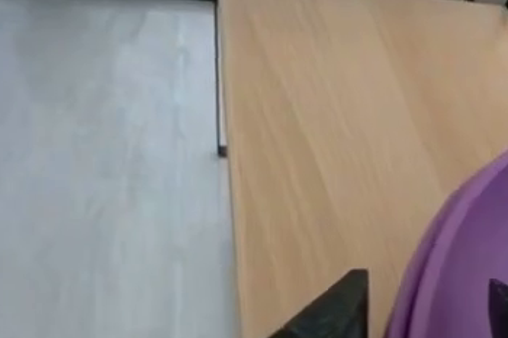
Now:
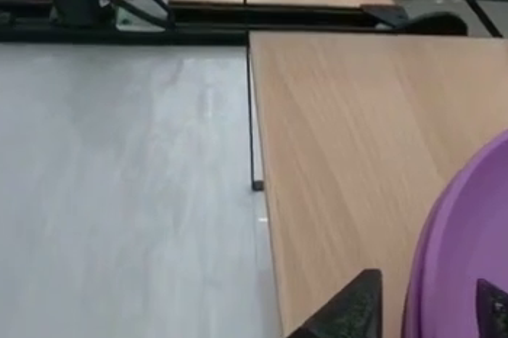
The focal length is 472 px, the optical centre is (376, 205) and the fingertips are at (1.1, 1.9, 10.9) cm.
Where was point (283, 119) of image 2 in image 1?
[253, 77]
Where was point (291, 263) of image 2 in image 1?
[255, 244]
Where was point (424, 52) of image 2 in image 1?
[413, 15]
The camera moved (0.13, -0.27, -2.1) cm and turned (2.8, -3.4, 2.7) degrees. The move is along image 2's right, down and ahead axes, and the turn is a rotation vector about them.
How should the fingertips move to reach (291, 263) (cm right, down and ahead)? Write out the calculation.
In image 1: (255, 244)
Lens distortion: small
Corrected for the turn = (255, 244) rotated by (-2.8, 3.4, -2.7) degrees = (286, 272)
Shift in y = 272 − 263 = 9 px, too small to triangulate
Depth ≈ 19.2 cm
Right of the camera = (x − centre x) × depth / focal length = (291 − 376) × 19.2 / 472 = -3.5 cm
Down from the camera = (y − centre y) × depth / focal length = (263 − 205) × 19.2 / 472 = 2.4 cm
From the fingertips = (right, down, depth) − fingertips = (-3.5, 2.4, 19.2) − (1.1, 1.9, 10.9) = (-4.6, 0.5, 8.3) cm
Is that point where the fingertips would close? no
